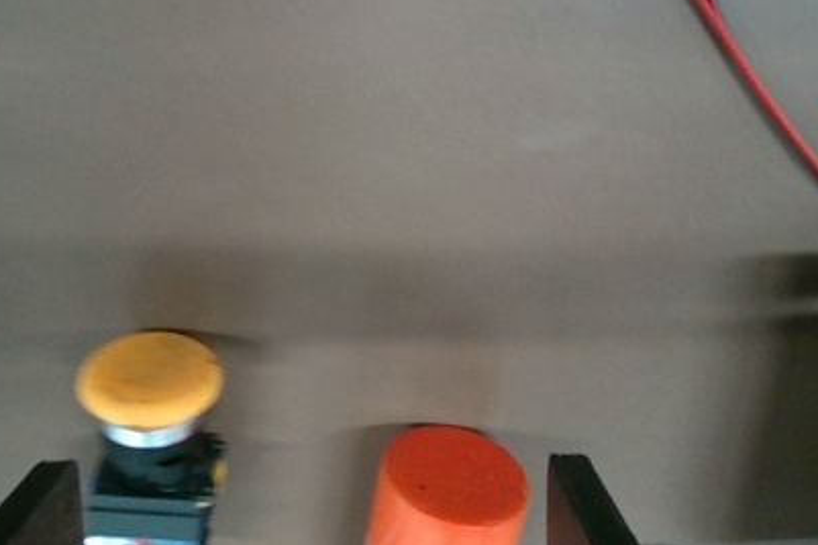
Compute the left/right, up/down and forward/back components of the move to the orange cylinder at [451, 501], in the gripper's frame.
You'd move 3.4 centimeters to the right, 4.0 centimeters down and 6.3 centimeters forward.
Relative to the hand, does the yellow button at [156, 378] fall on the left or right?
Left, that's it.
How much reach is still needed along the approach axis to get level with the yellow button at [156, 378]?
Approx. 5.8 centimeters.
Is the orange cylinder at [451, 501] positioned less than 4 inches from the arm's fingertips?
yes
